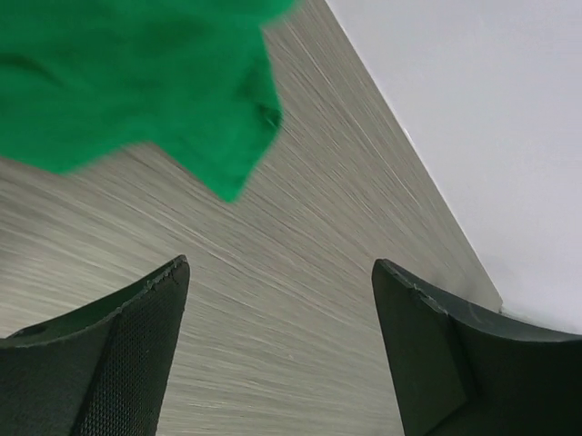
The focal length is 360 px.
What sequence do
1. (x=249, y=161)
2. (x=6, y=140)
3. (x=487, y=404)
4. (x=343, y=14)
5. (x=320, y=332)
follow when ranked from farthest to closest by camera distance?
(x=320, y=332) > (x=343, y=14) > (x=249, y=161) > (x=6, y=140) > (x=487, y=404)

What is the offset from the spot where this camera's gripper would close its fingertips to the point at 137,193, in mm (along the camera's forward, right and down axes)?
(71, -92, -35)

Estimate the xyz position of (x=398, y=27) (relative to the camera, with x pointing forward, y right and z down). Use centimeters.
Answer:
(27.1, 8.2, -14.7)

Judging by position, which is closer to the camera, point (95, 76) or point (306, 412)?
point (95, 76)

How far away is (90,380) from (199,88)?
0.18 metres

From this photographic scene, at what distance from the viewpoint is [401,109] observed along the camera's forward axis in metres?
0.36

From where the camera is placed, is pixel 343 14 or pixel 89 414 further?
pixel 343 14

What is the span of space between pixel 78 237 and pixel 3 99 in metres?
0.08

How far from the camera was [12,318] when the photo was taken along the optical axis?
0.628 ft

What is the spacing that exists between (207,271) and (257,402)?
0.15 meters

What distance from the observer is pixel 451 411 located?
8.3 cm

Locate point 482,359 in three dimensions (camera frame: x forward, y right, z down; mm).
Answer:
(70, 38, 28)

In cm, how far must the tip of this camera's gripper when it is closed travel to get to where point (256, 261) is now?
14.8

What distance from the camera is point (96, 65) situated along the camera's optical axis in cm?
16.9

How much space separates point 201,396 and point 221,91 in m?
0.24

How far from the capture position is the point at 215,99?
0.765 feet

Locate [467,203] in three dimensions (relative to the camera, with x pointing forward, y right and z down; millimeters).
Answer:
(471, 233, -21)

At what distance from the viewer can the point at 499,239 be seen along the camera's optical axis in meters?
0.52

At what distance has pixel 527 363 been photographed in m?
0.06

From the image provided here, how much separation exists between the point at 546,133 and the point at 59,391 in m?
0.35

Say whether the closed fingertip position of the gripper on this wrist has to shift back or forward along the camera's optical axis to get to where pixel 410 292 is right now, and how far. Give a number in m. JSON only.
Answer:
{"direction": "back", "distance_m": 0.041}

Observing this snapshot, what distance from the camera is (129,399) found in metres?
0.09

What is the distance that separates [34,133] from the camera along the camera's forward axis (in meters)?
0.17

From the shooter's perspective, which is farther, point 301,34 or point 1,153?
point 301,34

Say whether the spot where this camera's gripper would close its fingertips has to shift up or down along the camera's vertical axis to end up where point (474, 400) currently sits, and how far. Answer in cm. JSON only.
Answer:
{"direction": "down", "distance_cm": 1.9}

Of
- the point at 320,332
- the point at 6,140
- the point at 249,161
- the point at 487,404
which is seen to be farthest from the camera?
the point at 320,332

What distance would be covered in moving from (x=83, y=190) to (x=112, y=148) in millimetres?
29
